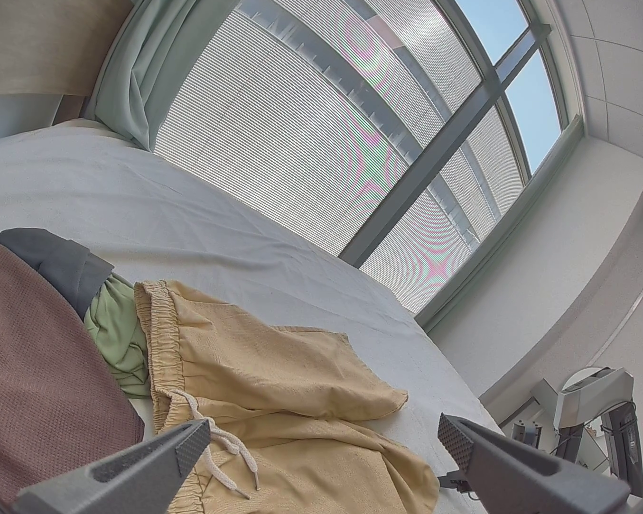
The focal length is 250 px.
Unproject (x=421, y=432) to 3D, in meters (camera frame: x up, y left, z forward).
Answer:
(-0.372, -0.221, 0.423)

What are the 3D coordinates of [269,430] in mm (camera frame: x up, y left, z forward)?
(-190, 58, 226)

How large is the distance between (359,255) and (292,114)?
2.925 feet

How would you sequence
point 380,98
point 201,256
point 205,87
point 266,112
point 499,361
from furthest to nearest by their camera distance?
point 499,361, point 380,98, point 266,112, point 205,87, point 201,256

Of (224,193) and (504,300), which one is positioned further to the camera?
(504,300)

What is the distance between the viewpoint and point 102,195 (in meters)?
0.396

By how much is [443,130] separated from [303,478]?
1.783 meters

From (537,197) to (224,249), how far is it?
2.486m

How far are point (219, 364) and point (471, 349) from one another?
212.8 cm

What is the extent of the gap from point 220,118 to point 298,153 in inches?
15.90

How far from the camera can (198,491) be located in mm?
129

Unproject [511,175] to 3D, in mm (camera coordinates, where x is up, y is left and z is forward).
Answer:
(751, -1598, 1769)

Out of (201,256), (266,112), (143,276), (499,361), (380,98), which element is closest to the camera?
(143,276)

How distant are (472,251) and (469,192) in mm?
555

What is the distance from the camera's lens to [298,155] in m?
1.213

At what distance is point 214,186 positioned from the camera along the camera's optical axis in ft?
3.331

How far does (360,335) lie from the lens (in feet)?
2.212

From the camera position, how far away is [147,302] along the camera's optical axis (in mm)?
235

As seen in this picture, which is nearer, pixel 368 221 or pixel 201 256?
pixel 201 256

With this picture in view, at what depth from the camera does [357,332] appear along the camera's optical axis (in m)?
0.678

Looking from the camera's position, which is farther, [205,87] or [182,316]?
[205,87]

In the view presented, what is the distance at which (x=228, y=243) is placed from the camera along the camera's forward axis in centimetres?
61.2

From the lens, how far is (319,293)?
739 mm
